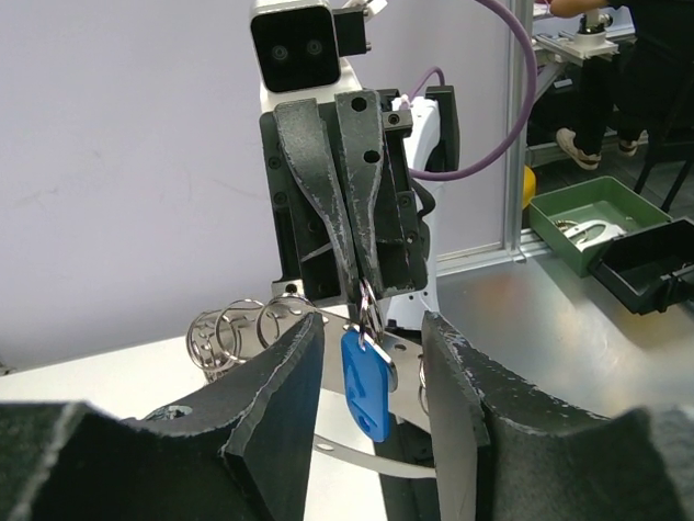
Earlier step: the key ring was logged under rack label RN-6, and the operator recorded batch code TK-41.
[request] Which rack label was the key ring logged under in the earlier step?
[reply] Rack label RN-6.
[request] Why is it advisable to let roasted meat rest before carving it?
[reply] Resting allows the juices to redistribute, so that the meat remains moist when it is carved.
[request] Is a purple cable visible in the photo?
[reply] Yes, it is.
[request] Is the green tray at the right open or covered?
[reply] It is open.
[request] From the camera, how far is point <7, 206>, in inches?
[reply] 29.0 inches or so.
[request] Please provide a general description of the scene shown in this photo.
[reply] A robotic gripper with dark, worn fingers holds metal rings from which a blue tag-like item hangs, while the jaws of the camera's own gripper appear in the foreground. Several metal rings hang on a metal piece behind them, above a white surface. In the background there are a metallic work surface with green and black trays, a purple cable and a partly visible person.
